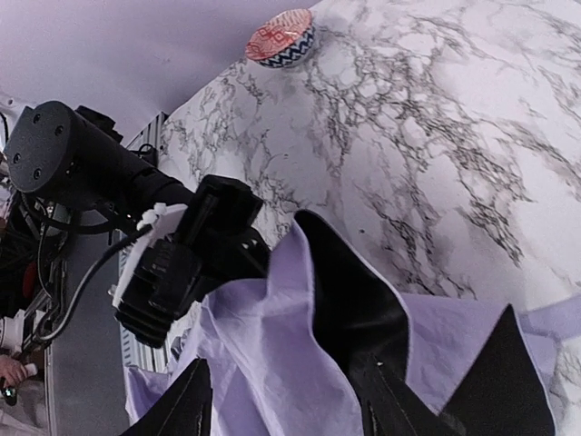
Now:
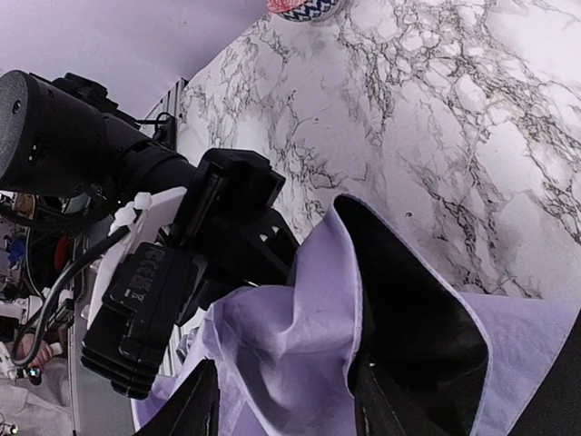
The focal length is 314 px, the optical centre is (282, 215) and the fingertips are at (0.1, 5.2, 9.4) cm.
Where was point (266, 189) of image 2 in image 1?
[248, 209]
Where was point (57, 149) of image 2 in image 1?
[88, 167]
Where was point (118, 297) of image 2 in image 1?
[148, 268]
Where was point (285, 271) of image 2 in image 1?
[261, 270]
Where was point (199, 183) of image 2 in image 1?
[197, 201]
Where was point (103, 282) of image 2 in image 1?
[134, 260]
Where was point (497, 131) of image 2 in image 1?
[434, 162]
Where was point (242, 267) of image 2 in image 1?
[229, 266]
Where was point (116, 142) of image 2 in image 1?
[128, 166]
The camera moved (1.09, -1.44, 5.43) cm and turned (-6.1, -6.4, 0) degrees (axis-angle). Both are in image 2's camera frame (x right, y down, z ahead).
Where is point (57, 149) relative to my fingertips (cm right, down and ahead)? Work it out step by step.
In image 1: (88, 167)
Lens distortion: too large to triangulate
Depth by eye ≈ 11.7 cm
Right of the camera ≈ -10.4 cm
Down from the camera ≈ -3.1 cm
From the fingertips = (right, down, depth) - fingertips = (-10.4, -3.1, 11.7) - (0.1, 5.2, 9.4) = (-10.5, -8.3, 2.3) cm
Between the fingers? no
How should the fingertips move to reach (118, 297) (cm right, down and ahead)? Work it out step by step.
In image 1: (148, 268)
Lens distortion: too large to triangulate
Depth by eye ≈ 7.9 cm
Right of the camera ≈ -4.7 cm
Down from the camera ≈ 2.3 cm
From the fingertips = (right, down, depth) - fingertips = (-4.7, 2.3, 7.9) - (0.1, 5.2, 9.4) = (-4.8, -2.9, -1.5) cm
Between the fingers? no
